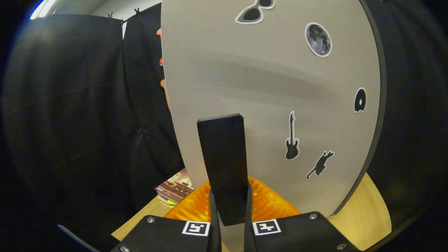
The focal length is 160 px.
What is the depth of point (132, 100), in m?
0.894
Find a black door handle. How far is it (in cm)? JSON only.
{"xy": [223, 165], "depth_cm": 12.3}
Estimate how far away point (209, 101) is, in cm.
14.0
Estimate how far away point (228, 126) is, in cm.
11.9
